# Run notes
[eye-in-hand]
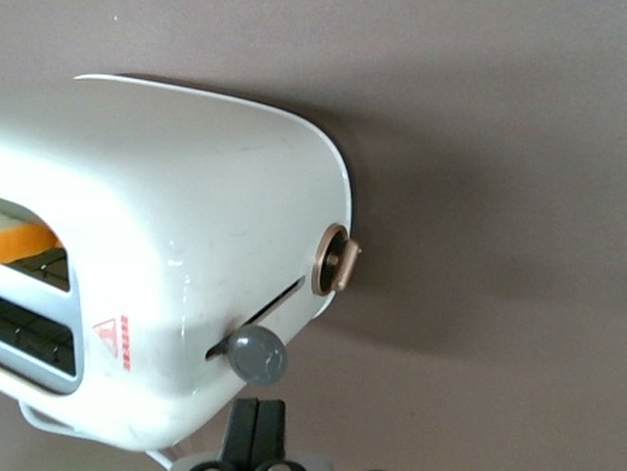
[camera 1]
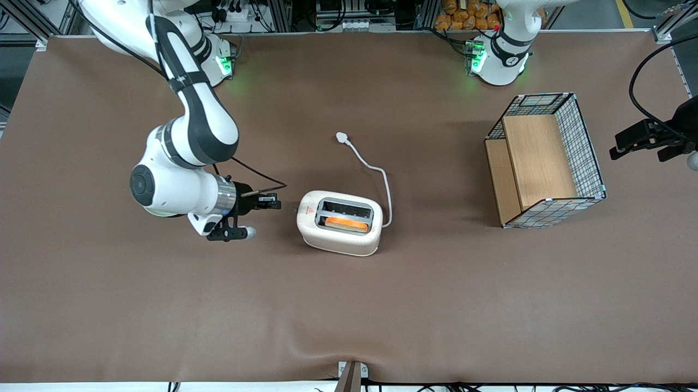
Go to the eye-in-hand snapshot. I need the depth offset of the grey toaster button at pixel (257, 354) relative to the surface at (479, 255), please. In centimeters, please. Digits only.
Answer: -9.7
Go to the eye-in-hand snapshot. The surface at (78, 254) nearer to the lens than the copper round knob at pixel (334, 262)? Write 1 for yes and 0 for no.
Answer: 1
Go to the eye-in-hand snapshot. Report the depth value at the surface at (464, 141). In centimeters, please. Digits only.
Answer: 28.2
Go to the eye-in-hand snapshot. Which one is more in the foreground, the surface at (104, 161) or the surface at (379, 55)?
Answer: surface at (104, 161)
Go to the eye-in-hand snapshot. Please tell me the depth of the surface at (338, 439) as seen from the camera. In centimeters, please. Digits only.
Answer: 37.8
